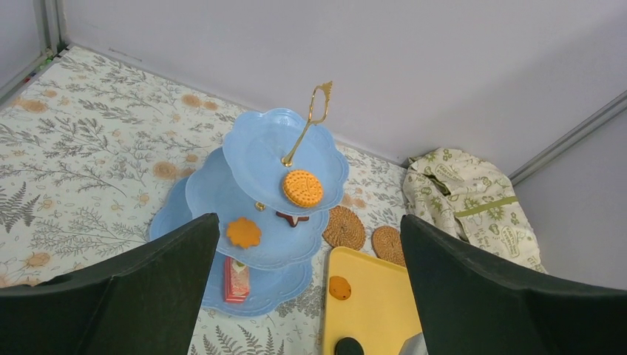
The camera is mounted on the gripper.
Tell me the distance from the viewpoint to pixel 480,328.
roughly 8.0cm
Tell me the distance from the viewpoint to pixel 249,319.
roughly 45.1cm
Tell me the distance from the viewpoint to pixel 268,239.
roughly 42.0cm
